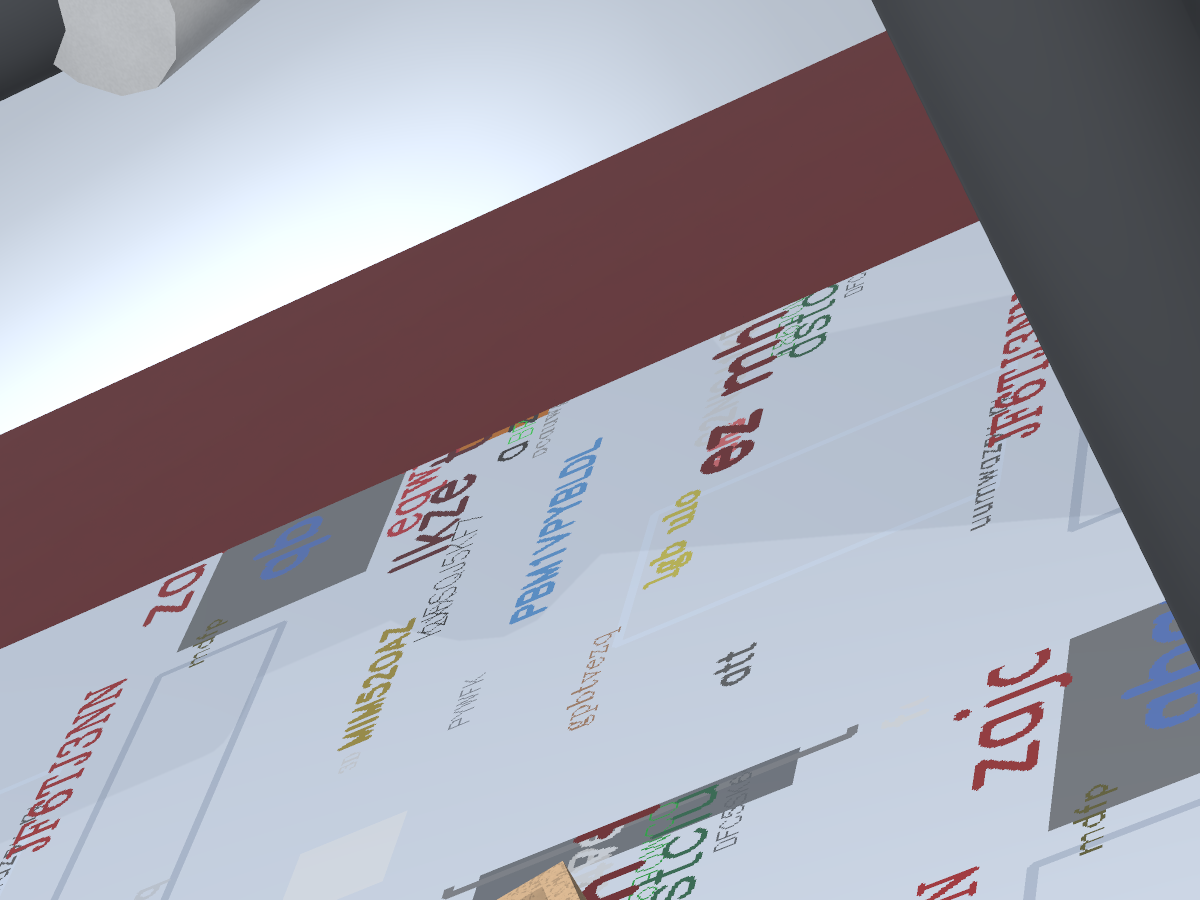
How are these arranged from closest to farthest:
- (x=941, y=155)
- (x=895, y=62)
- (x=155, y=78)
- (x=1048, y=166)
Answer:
(x=1048, y=166), (x=155, y=78), (x=941, y=155), (x=895, y=62)

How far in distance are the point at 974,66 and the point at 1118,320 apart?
0.041 meters

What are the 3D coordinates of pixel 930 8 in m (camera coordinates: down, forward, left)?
(-0.058, 0.608, -0.044)

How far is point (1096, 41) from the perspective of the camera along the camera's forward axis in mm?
607

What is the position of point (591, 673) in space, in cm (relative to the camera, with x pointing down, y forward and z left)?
(6.7, 137.5, 0.3)

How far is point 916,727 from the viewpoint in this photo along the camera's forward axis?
4.039 ft

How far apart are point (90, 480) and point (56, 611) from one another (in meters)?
0.356

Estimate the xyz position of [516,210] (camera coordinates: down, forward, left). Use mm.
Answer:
(-269, 5180, 94)

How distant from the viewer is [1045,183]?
24.26 inches

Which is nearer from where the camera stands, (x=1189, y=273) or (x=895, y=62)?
(x=1189, y=273)

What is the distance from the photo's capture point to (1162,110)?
0.613 metres

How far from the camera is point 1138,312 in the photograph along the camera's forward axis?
2.042 feet

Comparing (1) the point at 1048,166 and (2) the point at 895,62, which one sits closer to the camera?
(1) the point at 1048,166

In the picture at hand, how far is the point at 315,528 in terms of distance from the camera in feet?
5.284

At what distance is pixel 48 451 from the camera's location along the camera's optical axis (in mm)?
5293

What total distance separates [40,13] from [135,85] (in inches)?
0.95

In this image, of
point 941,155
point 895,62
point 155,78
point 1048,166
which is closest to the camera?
point 1048,166

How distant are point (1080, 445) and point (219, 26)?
1.541 feet

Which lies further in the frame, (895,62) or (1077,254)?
(895,62)

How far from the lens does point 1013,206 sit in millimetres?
621

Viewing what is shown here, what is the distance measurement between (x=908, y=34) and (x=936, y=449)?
0.778 m

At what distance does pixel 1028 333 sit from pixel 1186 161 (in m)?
0.817

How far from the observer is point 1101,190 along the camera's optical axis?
615 mm
